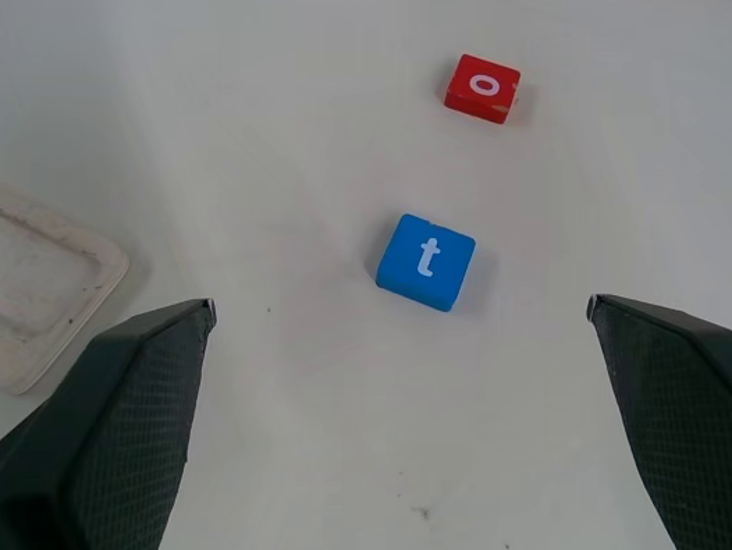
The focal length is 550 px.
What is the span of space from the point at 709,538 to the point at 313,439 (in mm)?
136

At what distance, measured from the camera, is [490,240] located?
0.234 metres

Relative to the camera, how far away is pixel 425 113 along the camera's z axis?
0.873 ft

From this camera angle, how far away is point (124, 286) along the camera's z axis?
208 mm

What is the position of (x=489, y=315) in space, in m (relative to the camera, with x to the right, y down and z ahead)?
(0.049, 0.016, 0.216)

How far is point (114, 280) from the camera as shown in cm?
20.8

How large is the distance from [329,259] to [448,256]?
0.156 ft

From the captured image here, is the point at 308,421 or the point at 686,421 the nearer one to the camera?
the point at 686,421

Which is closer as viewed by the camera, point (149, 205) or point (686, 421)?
point (686, 421)

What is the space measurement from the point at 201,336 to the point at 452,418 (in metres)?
0.120

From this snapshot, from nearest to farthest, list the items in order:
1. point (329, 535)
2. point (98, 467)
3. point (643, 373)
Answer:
point (98, 467) → point (643, 373) → point (329, 535)

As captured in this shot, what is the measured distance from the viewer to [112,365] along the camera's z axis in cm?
7.1

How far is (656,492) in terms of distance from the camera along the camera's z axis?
80 mm

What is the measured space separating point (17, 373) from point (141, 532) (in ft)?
0.477

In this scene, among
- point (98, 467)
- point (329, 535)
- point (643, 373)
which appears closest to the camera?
point (98, 467)

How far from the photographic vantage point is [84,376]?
6.9 centimetres

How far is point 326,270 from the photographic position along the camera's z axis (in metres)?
0.219

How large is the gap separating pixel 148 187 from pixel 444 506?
169 millimetres

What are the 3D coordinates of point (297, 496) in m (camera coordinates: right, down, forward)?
(-0.022, 0.072, 0.179)

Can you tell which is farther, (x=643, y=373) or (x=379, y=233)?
(x=379, y=233)

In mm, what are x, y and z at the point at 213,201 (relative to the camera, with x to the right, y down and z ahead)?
(-63, -31, 229)

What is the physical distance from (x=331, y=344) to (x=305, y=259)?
38mm

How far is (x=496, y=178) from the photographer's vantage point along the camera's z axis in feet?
0.824
